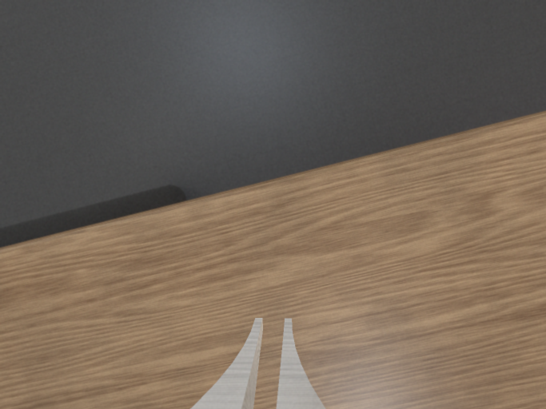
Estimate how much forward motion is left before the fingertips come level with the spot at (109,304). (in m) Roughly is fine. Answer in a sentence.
For the fingertips to be even with the spot at (109,304), the arm must advance 0.09 meters.
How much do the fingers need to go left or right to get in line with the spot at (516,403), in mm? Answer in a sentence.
In the left-right direction, the spot at (516,403) is displaced from the claw by 151 millimeters right.
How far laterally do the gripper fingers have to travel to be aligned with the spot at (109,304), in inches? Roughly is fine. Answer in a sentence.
I need to move sideways to line up with the spot at (109,304), and the move is 4 inches left.
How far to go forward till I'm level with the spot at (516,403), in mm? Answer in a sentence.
The forward distance from the fingertips along the gripper's pointing direction to the spot at (516,403) is 78 millimeters.
